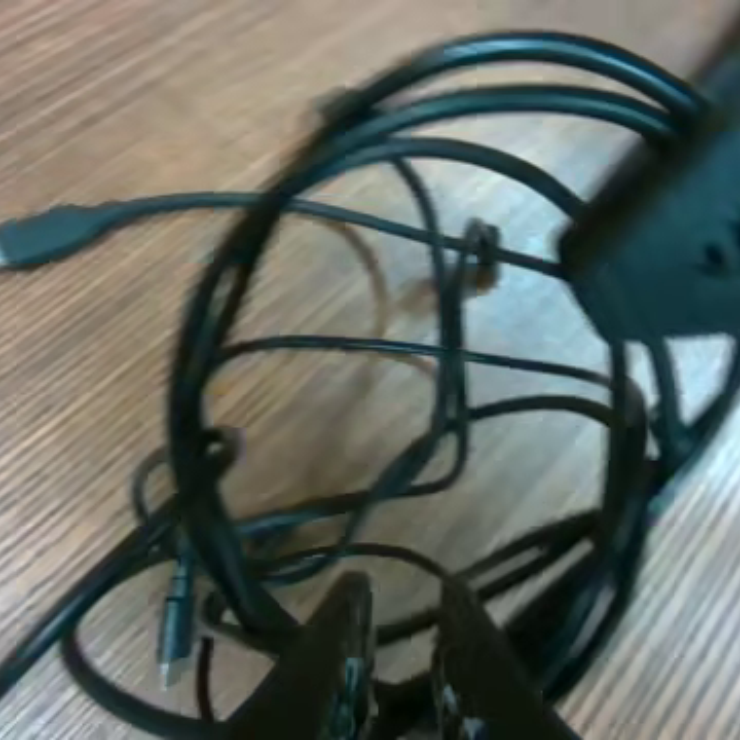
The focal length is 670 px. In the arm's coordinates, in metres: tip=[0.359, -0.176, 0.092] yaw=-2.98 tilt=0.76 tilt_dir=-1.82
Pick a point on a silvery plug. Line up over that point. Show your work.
Silvery plug: pixel (13, 249)
Spot straight below the gripper: (275, 565)
Gap right in the image ≈ -0.076 m
Gap up in the image ≈ 0.081 m
Image right, in the arm's axes = (cos(yaw), sin(yaw)) = (cos(-2.98), sin(-2.98)) = (-0.987, -0.161)
Image up, in the arm's axes = (-sin(yaw), cos(yaw)) = (0.161, -0.987)
Move = gap right × image right + gap up × image up = -0.076 × (-0.987, -0.161) + 0.081 × (0.161, -0.987) = (0.088, -0.068) m
Target = tip + move = (0.359, -0.176) + (0.088, -0.068) = (0.447, -0.244) m
Distance to move = √(0.088² + (-0.068)²) = 0.111 m
Lined up already (within 0.02 m)? 0.111 ≥ 0.02, so no
